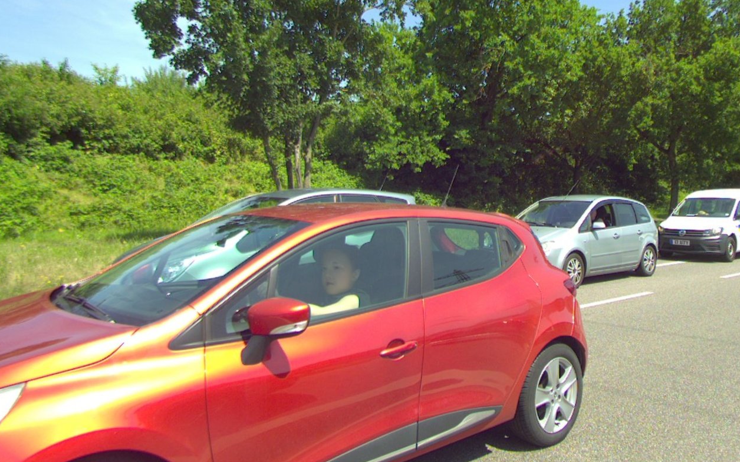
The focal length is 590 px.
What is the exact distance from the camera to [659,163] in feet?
137

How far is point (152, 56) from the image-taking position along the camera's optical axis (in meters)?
11.4

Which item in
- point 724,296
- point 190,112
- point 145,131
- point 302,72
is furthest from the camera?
point 190,112

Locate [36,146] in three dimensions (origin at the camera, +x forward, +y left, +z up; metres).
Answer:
(19.00, 10.49, 2.59)

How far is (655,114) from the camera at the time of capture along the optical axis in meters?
21.9

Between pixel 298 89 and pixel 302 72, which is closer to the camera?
pixel 302 72

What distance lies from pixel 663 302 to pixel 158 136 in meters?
18.5

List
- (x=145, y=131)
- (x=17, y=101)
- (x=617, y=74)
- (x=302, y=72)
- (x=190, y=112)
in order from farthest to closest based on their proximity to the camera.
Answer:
(x=617, y=74)
(x=190, y=112)
(x=145, y=131)
(x=17, y=101)
(x=302, y=72)

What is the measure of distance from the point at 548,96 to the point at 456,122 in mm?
4379

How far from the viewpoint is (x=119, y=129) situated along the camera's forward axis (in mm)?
20950

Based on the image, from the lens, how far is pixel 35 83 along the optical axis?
66.4 feet

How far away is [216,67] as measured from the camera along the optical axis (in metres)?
12.0

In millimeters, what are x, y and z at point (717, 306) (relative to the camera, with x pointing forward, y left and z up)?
(7974, -4847, -1007)

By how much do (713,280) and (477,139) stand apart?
721 inches

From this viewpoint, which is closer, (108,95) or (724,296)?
(724,296)

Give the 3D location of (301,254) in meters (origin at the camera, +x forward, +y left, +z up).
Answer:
(4.06, 0.47, -0.15)

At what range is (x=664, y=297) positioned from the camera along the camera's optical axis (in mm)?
8701

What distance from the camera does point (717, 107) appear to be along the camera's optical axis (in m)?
23.8

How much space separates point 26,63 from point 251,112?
1524cm

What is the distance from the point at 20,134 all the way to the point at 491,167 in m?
18.7

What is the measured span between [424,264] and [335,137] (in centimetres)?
2393

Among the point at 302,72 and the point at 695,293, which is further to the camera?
the point at 302,72

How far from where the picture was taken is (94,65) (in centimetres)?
2422
